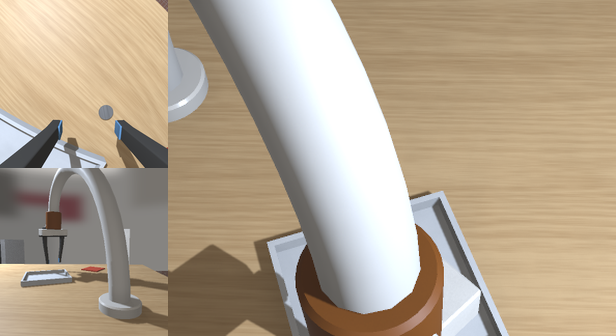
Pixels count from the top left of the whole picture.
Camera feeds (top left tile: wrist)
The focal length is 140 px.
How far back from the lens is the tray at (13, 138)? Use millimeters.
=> approximately 172 millimeters
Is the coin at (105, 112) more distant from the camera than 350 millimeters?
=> no
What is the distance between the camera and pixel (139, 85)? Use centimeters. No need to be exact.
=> approximately 19 centimeters
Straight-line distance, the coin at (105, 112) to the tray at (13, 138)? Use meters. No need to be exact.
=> approximately 0.13 meters
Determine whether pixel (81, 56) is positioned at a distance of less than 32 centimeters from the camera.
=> yes
